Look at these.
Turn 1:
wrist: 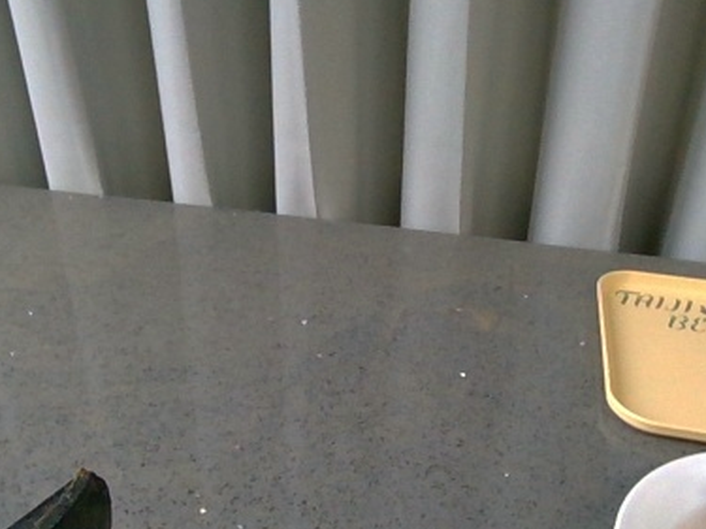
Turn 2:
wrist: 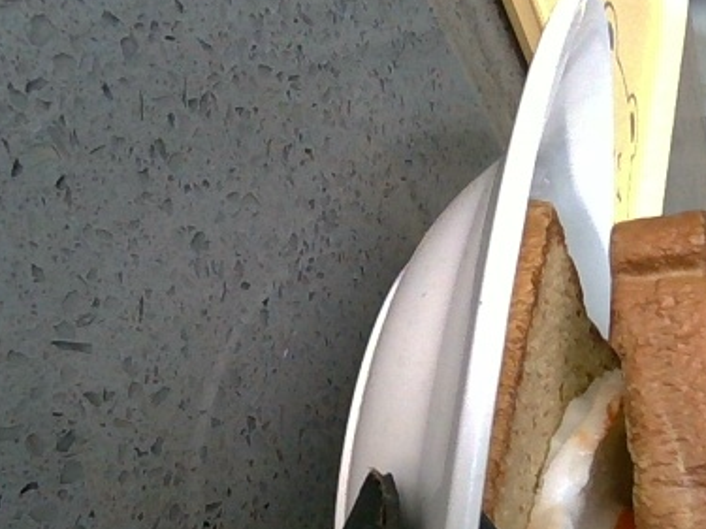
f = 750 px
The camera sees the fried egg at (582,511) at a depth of 4.9 in.
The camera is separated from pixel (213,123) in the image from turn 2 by 4.8 in.
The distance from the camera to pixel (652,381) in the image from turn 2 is 5.0 in.
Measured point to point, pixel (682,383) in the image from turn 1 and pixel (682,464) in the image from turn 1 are 5.1 in apart.
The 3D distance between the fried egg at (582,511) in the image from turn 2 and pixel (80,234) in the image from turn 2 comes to 3.6 in.
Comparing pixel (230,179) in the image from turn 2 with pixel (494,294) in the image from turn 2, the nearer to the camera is pixel (494,294) in the image from turn 2.
